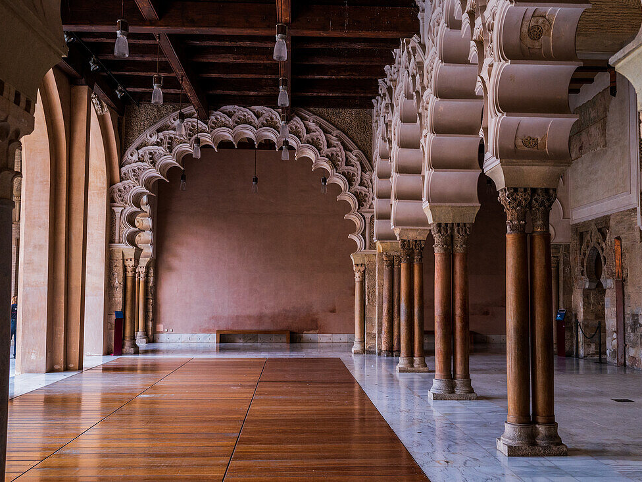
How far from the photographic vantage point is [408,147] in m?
9.27

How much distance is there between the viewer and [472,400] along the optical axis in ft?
23.3

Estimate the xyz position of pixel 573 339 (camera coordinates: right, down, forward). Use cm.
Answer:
(529, 206, 1285)

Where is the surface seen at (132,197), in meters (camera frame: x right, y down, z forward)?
(-3.84, -0.88, 12.75)

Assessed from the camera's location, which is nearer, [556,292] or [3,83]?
[3,83]

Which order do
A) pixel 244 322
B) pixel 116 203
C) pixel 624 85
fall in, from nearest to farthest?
1. pixel 624 85
2. pixel 116 203
3. pixel 244 322

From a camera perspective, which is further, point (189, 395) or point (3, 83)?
point (189, 395)

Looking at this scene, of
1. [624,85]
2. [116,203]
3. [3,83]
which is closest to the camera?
[3,83]

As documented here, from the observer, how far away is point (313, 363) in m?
11.3

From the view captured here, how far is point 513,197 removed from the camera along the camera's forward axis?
493 cm

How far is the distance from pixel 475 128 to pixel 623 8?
2.36 m

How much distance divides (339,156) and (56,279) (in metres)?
5.92

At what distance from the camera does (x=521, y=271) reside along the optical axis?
486 centimetres

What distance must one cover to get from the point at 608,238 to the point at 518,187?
25.2ft

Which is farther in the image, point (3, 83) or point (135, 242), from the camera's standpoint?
point (135, 242)

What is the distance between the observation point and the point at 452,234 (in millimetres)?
7380

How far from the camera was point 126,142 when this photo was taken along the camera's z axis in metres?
12.9

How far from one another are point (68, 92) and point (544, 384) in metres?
9.04

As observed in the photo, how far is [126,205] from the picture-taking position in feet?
41.8

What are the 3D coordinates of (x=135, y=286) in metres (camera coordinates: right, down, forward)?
(-4.24, 1.05, 14.33)

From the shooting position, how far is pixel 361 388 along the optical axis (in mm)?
8028

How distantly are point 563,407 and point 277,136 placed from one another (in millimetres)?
8213

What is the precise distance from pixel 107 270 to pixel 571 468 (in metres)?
10.3
